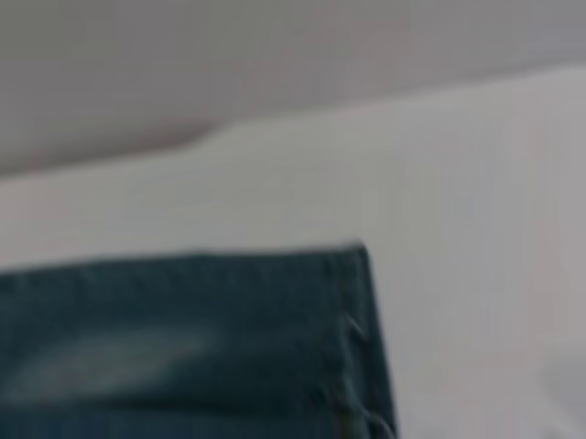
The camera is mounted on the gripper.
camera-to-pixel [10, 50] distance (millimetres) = 456
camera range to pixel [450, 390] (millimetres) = 328
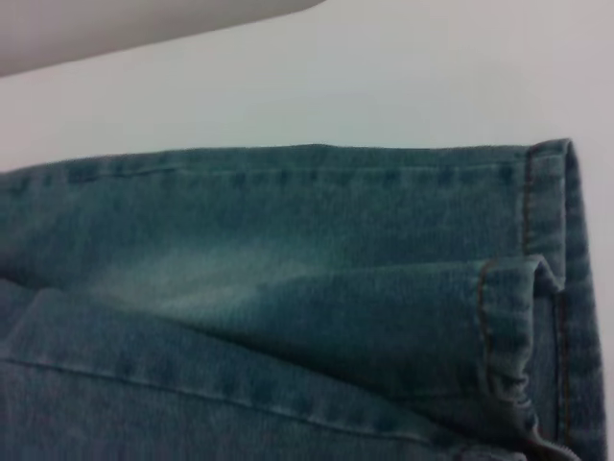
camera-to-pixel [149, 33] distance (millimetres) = 488
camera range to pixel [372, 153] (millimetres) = 312
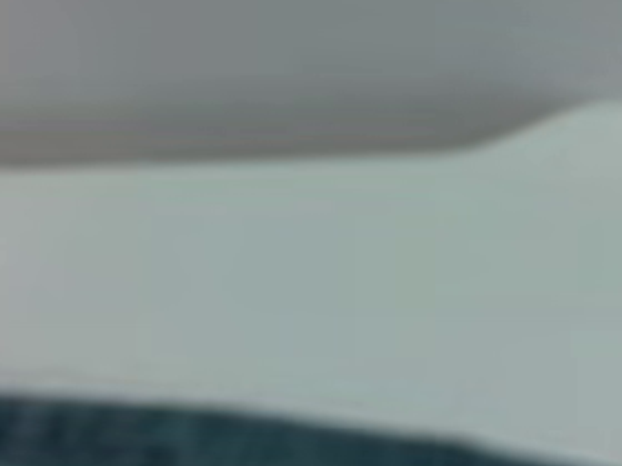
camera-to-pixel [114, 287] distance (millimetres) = 517
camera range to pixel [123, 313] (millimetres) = 504
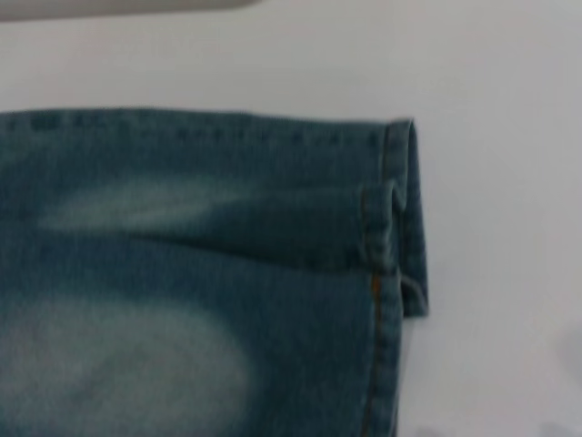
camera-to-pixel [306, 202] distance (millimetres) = 331
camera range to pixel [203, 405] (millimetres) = 311
